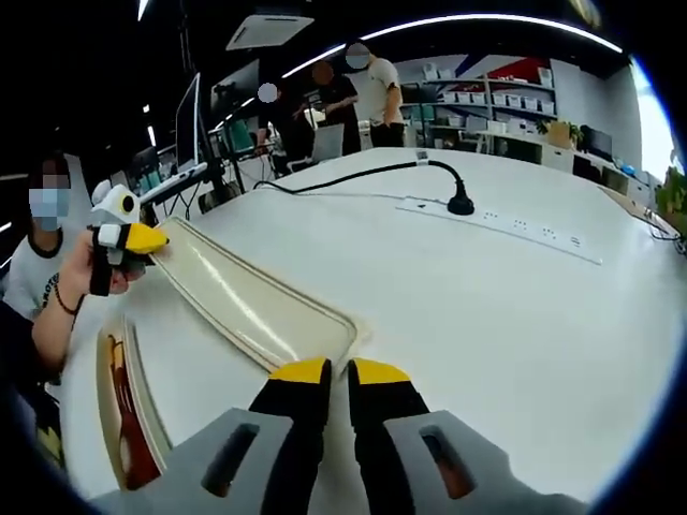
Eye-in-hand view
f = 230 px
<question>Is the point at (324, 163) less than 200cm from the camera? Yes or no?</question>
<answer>yes</answer>
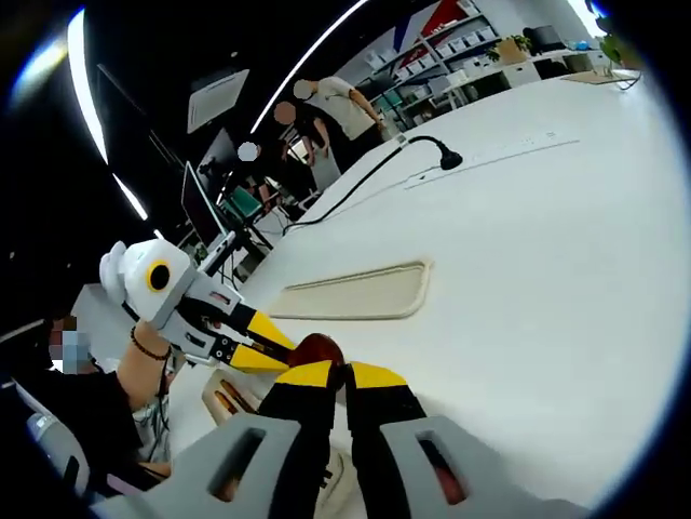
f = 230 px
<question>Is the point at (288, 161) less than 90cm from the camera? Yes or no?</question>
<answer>no</answer>
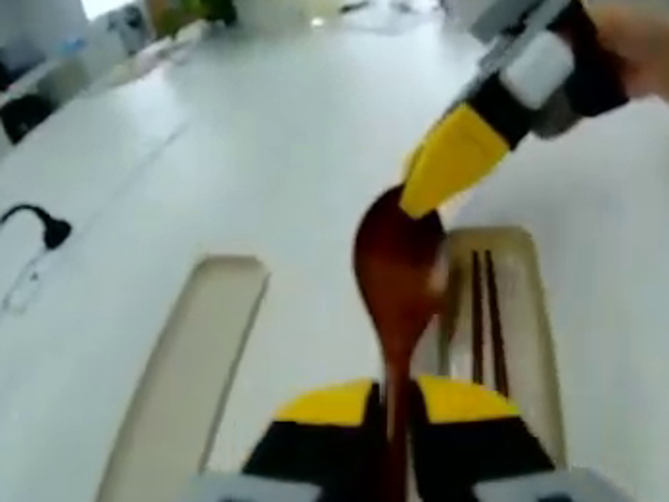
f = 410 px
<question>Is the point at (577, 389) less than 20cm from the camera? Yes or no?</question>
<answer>yes</answer>
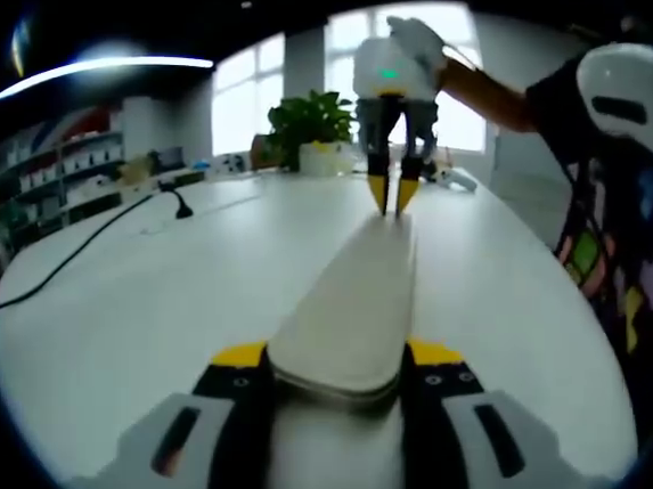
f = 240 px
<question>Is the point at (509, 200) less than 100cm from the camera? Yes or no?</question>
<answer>no</answer>
